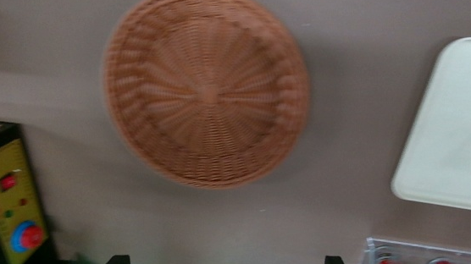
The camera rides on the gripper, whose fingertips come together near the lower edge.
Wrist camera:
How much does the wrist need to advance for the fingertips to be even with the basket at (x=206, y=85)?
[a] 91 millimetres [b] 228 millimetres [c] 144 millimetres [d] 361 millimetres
d
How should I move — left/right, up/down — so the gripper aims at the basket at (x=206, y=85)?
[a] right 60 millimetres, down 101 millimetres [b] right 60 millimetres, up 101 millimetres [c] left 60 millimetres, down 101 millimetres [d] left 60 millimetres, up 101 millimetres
d
